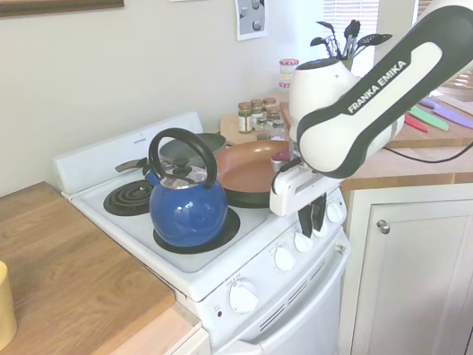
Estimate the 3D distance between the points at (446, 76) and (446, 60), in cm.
1.8
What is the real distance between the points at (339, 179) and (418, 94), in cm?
33.6
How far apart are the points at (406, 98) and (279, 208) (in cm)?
29.7
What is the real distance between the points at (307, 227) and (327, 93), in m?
0.28
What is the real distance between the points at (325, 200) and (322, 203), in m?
0.01
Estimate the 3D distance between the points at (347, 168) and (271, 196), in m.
0.19
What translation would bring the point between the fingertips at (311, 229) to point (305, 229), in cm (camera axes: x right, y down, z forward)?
-1.6, -0.5, -2.0
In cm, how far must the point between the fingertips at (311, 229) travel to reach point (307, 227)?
3.7
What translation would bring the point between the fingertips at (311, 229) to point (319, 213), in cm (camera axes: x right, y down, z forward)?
1.1, -3.7, -1.9
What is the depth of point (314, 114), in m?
0.46
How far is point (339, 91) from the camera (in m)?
0.53
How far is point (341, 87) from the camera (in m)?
0.53
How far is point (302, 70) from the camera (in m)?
0.55
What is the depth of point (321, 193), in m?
0.66
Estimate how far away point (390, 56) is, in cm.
37.9
